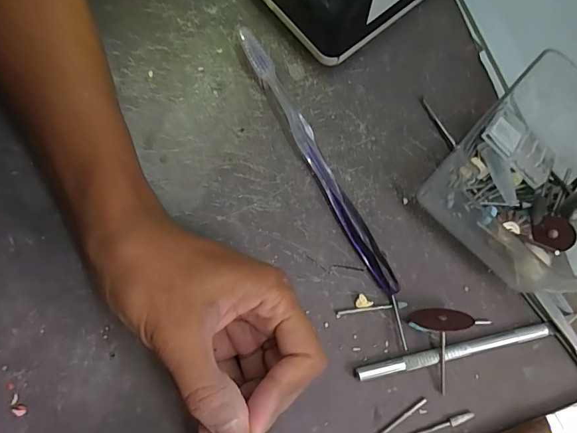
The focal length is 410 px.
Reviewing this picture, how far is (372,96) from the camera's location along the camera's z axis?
0.27m

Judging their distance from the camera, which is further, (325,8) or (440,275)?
(440,275)

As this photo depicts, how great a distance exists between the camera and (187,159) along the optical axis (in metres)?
0.26

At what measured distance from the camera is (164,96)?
0.27 meters

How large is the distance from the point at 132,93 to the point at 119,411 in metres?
0.20

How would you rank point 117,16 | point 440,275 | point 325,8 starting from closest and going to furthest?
point 325,8, point 440,275, point 117,16

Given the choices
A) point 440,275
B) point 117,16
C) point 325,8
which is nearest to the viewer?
point 325,8

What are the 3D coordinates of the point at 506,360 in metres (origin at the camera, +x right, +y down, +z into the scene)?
(0.131, 0.086, 0.241)

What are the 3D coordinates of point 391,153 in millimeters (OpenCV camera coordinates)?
(67, -41, 263)

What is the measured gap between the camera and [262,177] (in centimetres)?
26.0

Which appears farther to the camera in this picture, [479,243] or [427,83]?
[427,83]

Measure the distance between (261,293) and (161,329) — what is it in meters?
0.05

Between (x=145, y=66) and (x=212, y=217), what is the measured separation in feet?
0.37

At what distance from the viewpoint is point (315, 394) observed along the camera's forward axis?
0.773 feet

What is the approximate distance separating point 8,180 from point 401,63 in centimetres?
26.5

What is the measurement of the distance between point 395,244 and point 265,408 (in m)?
0.13

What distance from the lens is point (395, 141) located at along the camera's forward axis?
26.6cm

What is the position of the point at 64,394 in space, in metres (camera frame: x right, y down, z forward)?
(-0.128, 0.102, 0.236)

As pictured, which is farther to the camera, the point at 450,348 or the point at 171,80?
the point at 171,80

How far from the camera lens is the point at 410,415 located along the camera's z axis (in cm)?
23.3

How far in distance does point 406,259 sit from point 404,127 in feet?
0.29

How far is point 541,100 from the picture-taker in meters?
0.24

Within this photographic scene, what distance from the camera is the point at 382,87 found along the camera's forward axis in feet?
0.89
